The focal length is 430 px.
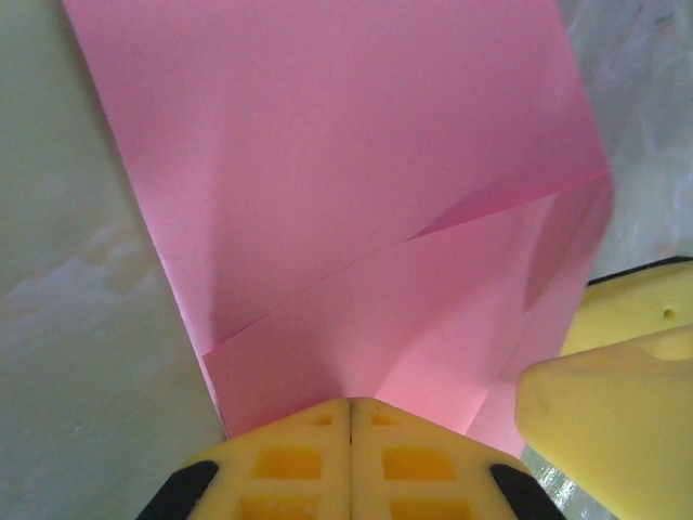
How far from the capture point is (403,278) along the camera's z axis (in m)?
0.10

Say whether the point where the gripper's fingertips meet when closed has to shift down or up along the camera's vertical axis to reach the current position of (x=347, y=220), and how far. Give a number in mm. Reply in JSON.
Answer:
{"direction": "up", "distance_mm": 38}

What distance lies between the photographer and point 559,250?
14.8cm

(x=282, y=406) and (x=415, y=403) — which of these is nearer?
(x=282, y=406)

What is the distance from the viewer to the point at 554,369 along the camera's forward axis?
8.2 centimetres

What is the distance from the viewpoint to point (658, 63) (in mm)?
184

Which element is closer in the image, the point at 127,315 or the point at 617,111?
the point at 127,315

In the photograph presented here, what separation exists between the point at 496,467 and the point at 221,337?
0.05m

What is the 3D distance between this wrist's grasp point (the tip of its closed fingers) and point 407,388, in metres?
0.02

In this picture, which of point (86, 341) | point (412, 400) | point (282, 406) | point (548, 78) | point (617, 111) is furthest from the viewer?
point (617, 111)

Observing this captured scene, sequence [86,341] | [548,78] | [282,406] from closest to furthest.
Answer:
[86,341]
[282,406]
[548,78]

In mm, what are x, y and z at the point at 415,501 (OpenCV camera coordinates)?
(9, 33, 58)

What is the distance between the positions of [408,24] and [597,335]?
97mm

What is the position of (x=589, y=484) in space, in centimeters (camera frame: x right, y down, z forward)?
(4.3, 4.0, 7.5)

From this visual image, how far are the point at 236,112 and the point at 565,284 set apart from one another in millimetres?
129

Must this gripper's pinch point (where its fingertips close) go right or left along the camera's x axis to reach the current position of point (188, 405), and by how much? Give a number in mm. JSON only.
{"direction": "left", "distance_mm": 28}

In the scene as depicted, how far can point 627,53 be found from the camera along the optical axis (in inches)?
6.39

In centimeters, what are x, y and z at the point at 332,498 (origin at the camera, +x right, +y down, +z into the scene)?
(-0.2, 3.2, 5.6)

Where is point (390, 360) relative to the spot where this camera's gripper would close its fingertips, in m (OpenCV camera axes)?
(0.009, -0.006, 0.006)

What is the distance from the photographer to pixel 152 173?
0.06 metres

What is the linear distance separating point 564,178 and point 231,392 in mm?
127

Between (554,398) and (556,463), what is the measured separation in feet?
0.04

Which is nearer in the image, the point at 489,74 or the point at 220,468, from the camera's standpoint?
the point at 220,468

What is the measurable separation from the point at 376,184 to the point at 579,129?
0.318ft

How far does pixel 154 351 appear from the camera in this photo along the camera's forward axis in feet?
0.22

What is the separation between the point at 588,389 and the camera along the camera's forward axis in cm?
7.5

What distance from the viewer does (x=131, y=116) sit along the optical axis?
60 mm
